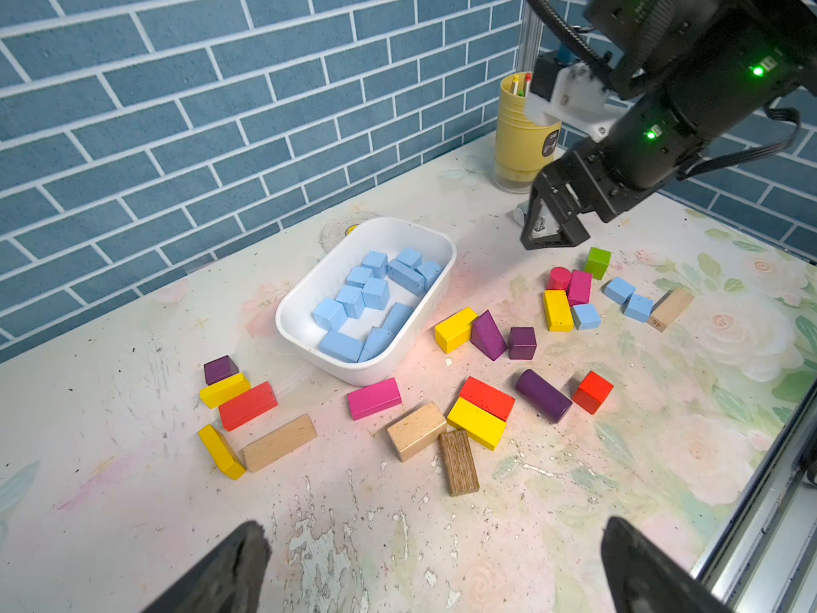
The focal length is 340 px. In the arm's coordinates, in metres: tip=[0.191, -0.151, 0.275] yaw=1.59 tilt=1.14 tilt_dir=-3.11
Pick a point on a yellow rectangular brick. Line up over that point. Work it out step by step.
Yellow rectangular brick: pixel (467, 418)
Going straight down, the gripper lands at: (437, 589)
Offset right in the image ≈ 0.035 m
Offset up in the image ≈ 0.142 m
Image right, in the arm's axes = (cos(yaw), sin(yaw)) = (cos(1.59), sin(1.59)) = (-0.019, 1.000)
Image up, in the arm's axes = (-sin(yaw), cos(yaw)) = (-1.000, -0.019)
Move = offset right × image right + offset up × image up = 0.035 × (-0.019, 1.000) + 0.142 × (-1.000, -0.019) = (-0.143, 0.032) m
Target = tip + move = (0.191, -0.151) + (-0.143, 0.032) = (0.048, -0.119) m
Length of the move = √((-0.143)² + 0.032²) = 0.147 m
Already lined up (within 0.02 m)? 0.147 ≥ 0.02, so no
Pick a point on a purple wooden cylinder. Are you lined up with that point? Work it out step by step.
Purple wooden cylinder: pixel (553, 403)
Going straight down, the gripper lands at: (437, 589)
Offset right in the image ≈ 0.127 m
Offset up in the image ≈ 0.153 m
Image right, in the arm's axes = (cos(yaw), sin(yaw)) = (cos(1.59), sin(1.59)) = (-0.019, 1.000)
Image up, in the arm's axes = (-sin(yaw), cos(yaw)) = (-1.000, -0.019)
Move = offset right × image right + offset up × image up = 0.127 × (-0.019, 1.000) + 0.153 × (-1.000, -0.019) = (-0.155, 0.124) m
Target = tip + move = (0.191, -0.151) + (-0.155, 0.124) = (0.036, -0.027) m
Length of the move = √((-0.155)² + 0.124²) = 0.198 m
Lined up (within 0.02 m)? 0.198 ≥ 0.02, so no
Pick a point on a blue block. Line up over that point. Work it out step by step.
Blue block: pixel (338, 346)
Going straight down, the gripper lands at: (437, 589)
Offset right in the image ≈ -0.123 m
Offset up in the image ≈ 0.232 m
Image right, in the arm's axes = (cos(yaw), sin(yaw)) = (cos(1.59), sin(1.59)) = (-0.019, 1.000)
Image up, in the arm's axes = (-sin(yaw), cos(yaw)) = (-1.000, -0.019)
Move = offset right × image right + offset up × image up = -0.123 × (-0.019, 1.000) + 0.232 × (-1.000, -0.019) = (-0.230, -0.127) m
Target = tip + move = (0.191, -0.151) + (-0.230, -0.127) = (-0.039, -0.278) m
Length of the move = √((-0.230)² + (-0.127)²) = 0.263 m
Already lined up (within 0.02 m)? 0.263 ≥ 0.02, so no
